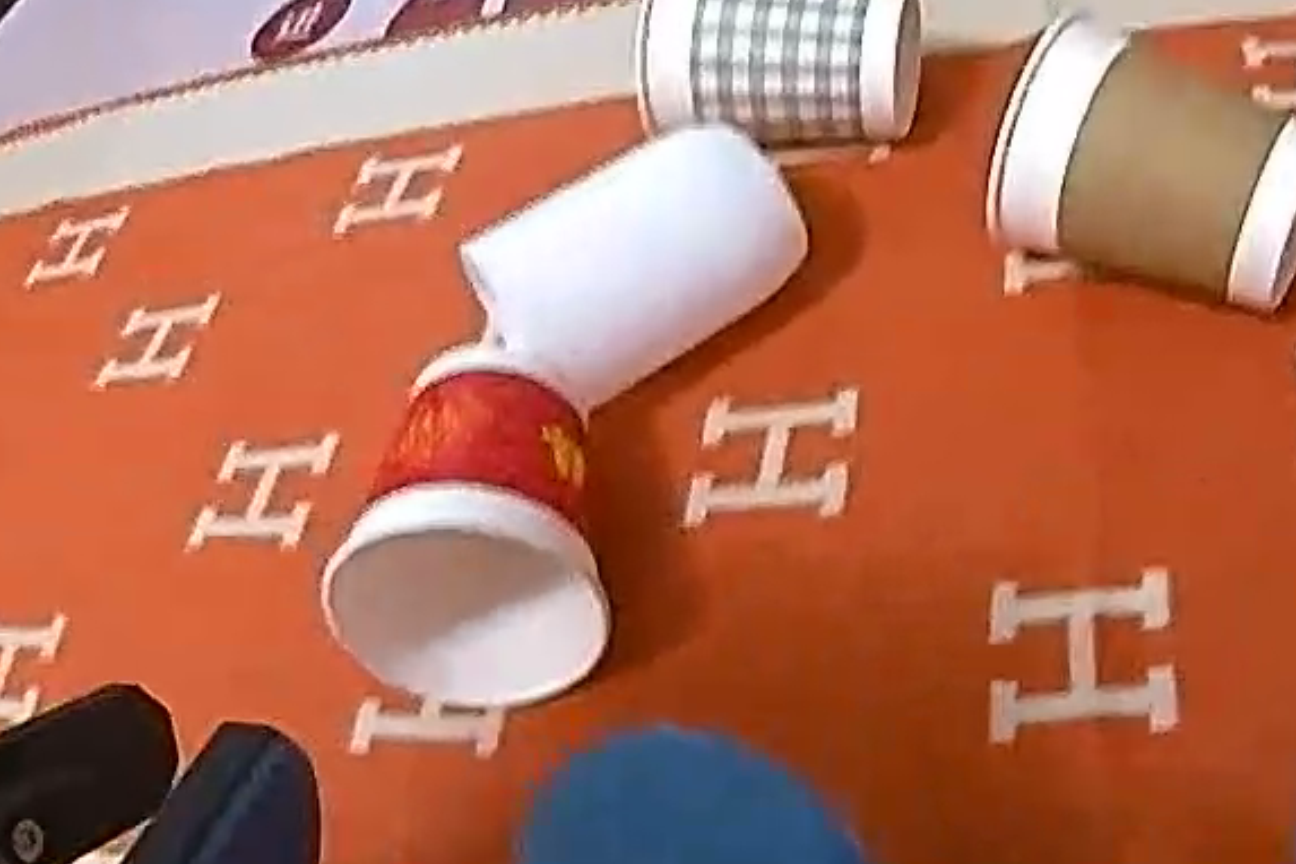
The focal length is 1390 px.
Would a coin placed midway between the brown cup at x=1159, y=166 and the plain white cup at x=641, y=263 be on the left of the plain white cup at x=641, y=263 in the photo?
no
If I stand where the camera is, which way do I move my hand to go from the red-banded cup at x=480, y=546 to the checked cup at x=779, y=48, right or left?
right
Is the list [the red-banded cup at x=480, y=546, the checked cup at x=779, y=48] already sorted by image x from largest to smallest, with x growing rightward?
no
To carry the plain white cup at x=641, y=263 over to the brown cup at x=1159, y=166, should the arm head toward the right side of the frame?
yes
